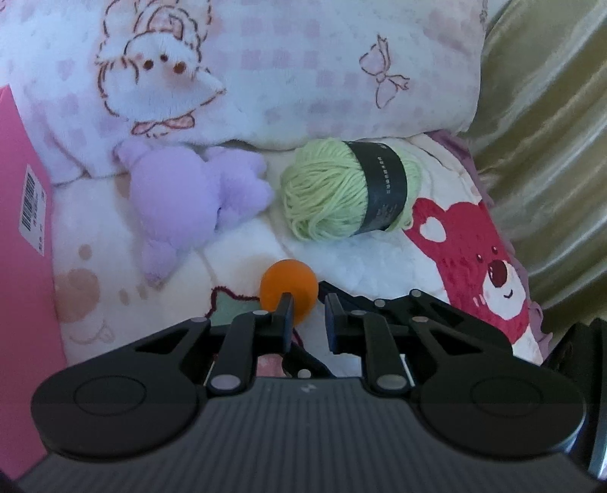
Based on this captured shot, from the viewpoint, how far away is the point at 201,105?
0.611ft

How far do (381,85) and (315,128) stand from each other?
0.272 ft

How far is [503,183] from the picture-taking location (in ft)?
1.923

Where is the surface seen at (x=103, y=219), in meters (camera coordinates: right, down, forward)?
(-0.150, -0.010, 0.170)

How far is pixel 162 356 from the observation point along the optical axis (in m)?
0.066

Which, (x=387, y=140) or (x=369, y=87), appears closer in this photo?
(x=369, y=87)

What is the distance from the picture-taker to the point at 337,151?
7.68 inches

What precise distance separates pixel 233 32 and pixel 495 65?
2.249ft

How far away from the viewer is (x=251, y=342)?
8.2 centimetres

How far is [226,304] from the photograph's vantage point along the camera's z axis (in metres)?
0.183

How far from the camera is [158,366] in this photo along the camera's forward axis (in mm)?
62

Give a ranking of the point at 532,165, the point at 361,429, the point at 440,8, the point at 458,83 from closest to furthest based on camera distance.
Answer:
the point at 361,429 → the point at 440,8 → the point at 458,83 → the point at 532,165

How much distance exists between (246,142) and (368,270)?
151mm

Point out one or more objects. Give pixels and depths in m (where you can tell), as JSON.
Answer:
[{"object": "small orange sponge", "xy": [288, 283], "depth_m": 0.164}, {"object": "printed blanket", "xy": [114, 266], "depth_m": 0.162}, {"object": "purple plush toy", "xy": [190, 201], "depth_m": 0.171}, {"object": "large pink-and-white pillow", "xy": [285, 76], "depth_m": 0.208}, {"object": "pink box", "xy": [23, 247]}]

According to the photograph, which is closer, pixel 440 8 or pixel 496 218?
pixel 440 8

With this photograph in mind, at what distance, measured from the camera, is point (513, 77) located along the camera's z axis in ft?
1.569

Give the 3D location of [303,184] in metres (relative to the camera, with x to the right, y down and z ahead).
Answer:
(-0.002, -0.034, 0.197)

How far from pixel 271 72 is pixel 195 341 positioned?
0.670 ft
